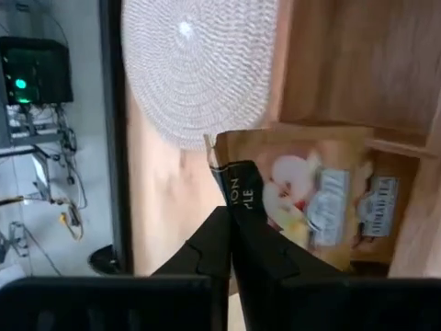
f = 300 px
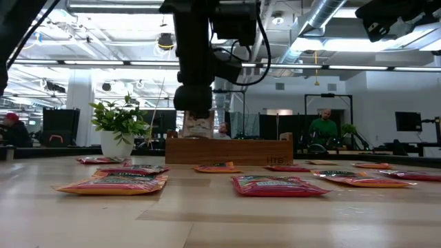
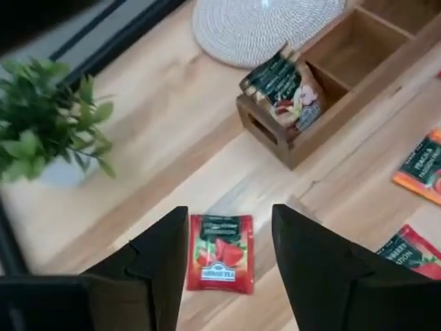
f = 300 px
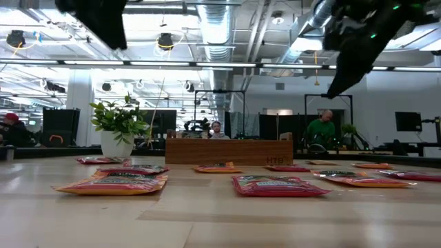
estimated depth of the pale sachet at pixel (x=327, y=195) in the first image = 12.6 cm
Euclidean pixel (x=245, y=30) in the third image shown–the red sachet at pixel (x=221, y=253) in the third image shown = 27.6 cm
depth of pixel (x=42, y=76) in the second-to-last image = 28.1 cm
